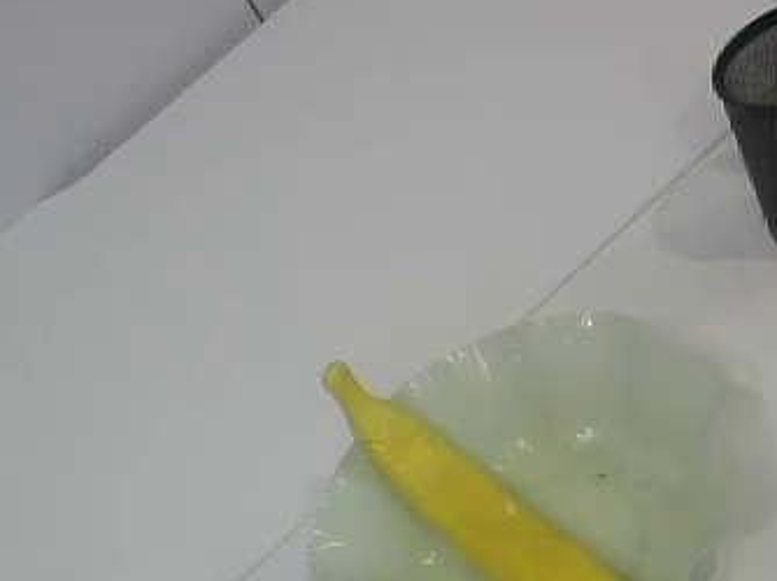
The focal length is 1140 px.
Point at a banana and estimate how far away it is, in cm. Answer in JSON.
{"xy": [543, 570], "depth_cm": 51.9}
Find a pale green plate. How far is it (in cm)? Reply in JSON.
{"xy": [619, 431], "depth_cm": 57.9}
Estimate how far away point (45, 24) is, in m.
1.045
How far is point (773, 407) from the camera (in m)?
0.561
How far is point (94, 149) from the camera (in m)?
1.122
